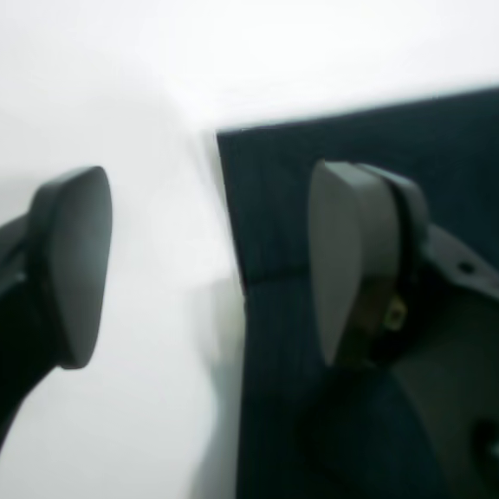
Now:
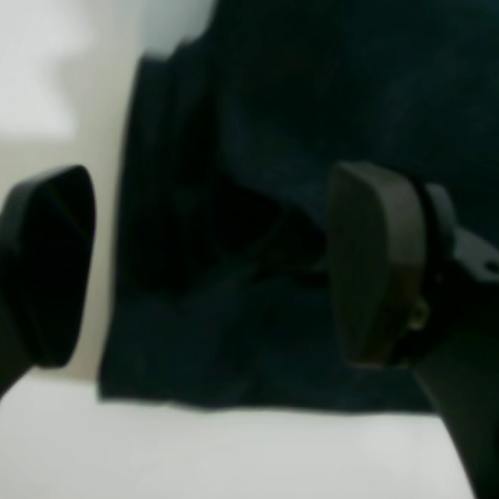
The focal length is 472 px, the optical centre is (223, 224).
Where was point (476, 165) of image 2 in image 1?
[415, 493]
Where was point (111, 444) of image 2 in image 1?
out of view
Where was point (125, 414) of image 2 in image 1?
out of view
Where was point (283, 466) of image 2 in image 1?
out of view
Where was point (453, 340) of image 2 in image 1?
on the gripper
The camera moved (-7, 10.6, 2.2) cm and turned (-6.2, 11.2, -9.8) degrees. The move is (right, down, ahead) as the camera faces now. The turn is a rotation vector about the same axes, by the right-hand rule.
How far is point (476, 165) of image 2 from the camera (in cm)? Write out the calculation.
Same point in image 1: (415, 493)
Lens distortion: small
Corrected for the turn = (415, 493) rotated by (6.2, -11.2, 9.8) degrees = (269, 437)
Disparity in y = 437 - 165 = 272 px
Pixels from centre = 437 - 224 = 213 px
Depth = (focal length * move down - pixels from centre * move ahead) / disparity = (472 * 10.6 - 213 * 2.2) / 272 = (5003.2 - 468.6) / 272 = 4534.6 / 272 = 16.7 cm
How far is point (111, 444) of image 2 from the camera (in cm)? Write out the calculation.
Same point in image 1: out of view, so can't triangulate
Estimated depth ≈ 16.4 cm
